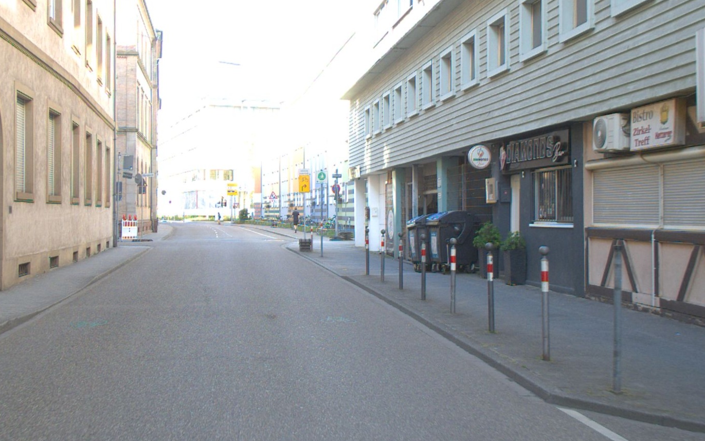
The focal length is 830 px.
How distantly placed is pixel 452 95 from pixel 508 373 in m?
13.4

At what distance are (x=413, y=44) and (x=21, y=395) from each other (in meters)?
19.5

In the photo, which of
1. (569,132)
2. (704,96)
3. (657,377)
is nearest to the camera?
(657,377)

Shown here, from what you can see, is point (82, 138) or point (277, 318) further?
point (82, 138)

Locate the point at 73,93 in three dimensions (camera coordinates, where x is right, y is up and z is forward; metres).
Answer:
(-7.79, 3.38, 22.73)

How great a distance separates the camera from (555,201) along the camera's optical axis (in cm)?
1613

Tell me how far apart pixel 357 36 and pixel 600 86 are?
24.7 metres

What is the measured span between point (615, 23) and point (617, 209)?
2836 mm

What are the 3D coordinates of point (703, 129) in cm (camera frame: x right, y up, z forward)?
(459, 113, 1114)

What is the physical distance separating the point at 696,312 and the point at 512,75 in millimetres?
7123

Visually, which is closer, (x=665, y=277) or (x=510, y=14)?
(x=665, y=277)

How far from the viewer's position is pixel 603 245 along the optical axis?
550 inches

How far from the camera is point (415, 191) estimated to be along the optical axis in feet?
88.2

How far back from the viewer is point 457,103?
2081cm

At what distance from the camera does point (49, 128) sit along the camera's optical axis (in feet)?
65.1

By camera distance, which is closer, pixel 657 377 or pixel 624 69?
pixel 657 377

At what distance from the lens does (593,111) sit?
13528mm

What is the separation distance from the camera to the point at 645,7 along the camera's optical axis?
469 inches

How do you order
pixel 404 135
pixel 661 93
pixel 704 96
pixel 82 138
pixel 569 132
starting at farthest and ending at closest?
pixel 404 135, pixel 82 138, pixel 569 132, pixel 661 93, pixel 704 96

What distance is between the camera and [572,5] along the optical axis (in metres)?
14.4

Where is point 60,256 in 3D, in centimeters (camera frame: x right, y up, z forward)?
(-758, -89, 2120)

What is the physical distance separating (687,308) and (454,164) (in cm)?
1203

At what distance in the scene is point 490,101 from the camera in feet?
60.3
